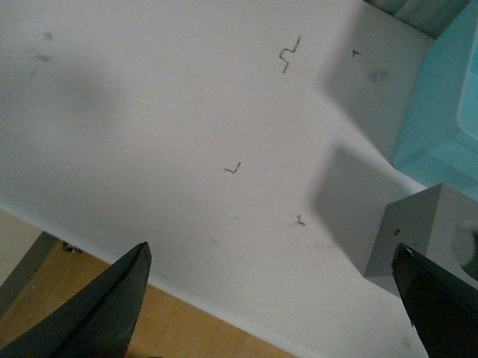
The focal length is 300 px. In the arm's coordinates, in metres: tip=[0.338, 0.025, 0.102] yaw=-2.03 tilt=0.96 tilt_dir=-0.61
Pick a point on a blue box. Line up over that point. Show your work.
Blue box: pixel (437, 145)
Going straight down, the gripper lands at: (199, 290)
Gap right in the image ≈ 0.212 m
Gap up in the image ≈ 0.134 m
Image right, in the arm's axes = (cos(yaw), sin(yaw)) = (cos(-2.03), sin(-2.03)) = (-0.443, -0.896)
Image up, in the arm's axes = (-sin(yaw), cos(yaw)) = (0.896, -0.443)
Move = gap right × image right + gap up × image up = 0.212 × (-0.443, -0.896) + 0.134 × (0.896, -0.443) = (0.026, -0.249) m
New position = tip + move = (0.338, 0.025) + (0.026, -0.249) = (0.364, -0.224) m
Distance to move = √(0.026² + (-0.249)²) = 0.250 m
Lined up before the move (within 0.02 m)? 0.250 ≥ 0.02, so no
